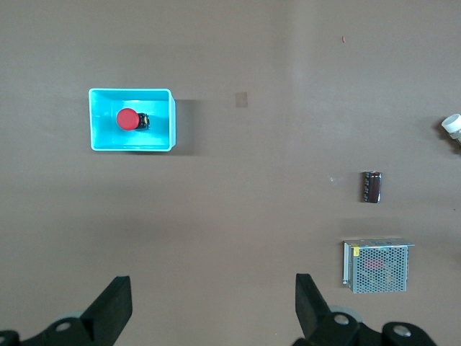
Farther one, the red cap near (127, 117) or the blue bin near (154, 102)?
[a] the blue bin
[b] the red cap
[a]
